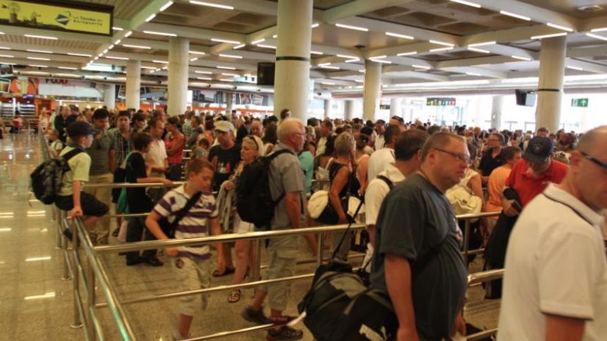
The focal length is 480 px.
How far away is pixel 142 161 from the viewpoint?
6105mm

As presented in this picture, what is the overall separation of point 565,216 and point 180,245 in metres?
2.38

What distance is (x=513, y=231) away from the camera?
5.56 ft

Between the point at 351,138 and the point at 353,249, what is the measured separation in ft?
7.97

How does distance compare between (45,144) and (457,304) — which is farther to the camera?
(45,144)

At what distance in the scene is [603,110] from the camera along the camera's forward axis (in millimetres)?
43625

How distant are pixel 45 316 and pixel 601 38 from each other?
57.1 feet

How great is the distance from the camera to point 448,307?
2205 mm

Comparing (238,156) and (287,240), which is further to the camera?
(238,156)

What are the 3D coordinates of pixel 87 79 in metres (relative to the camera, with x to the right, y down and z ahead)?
(-19.82, -8.34, 44.41)

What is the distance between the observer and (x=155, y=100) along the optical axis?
4881 cm

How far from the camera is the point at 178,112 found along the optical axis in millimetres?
21203

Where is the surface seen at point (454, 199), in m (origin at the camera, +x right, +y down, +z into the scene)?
(1.65, 0.32, 5.28)

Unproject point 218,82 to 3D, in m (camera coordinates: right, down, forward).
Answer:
(-8.31, -8.61, 47.25)

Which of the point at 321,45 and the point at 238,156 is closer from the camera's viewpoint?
the point at 238,156

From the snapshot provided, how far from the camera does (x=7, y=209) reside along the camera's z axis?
28.5 feet

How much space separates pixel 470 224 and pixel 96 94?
158ft

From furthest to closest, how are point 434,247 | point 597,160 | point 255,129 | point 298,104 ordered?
point 298,104
point 255,129
point 434,247
point 597,160

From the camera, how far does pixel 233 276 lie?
5.71 metres

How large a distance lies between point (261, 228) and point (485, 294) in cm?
281

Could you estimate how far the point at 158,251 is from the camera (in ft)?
21.7

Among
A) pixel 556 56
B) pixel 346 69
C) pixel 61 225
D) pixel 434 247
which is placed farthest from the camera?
pixel 346 69

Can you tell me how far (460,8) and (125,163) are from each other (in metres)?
11.1
